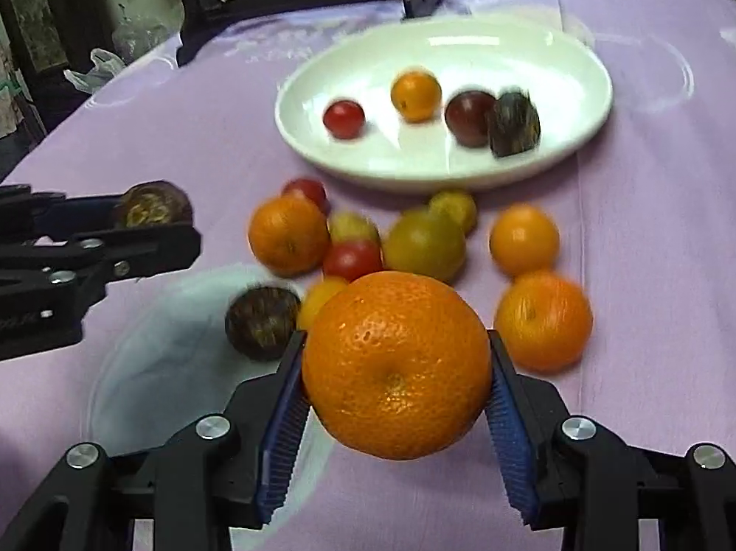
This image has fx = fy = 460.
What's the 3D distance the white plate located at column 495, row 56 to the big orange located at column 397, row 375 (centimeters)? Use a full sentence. The segment joining the white plate located at column 495, row 56 and the big orange located at column 397, row 375 has a length of 36.2 centimeters.
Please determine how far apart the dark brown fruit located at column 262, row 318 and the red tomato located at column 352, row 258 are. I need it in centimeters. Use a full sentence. distance from the dark brown fruit located at column 262, row 318 to the red tomato located at column 352, row 258 is roughly 5.4 centimeters
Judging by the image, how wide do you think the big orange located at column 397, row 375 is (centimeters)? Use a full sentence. To grasp the big orange located at column 397, row 375, the gripper must open about 4.4 centimeters.
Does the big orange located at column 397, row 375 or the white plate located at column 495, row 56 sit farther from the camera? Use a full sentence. Depth comparison of the big orange located at column 397, row 375 and the white plate located at column 495, row 56: the farther is the white plate.
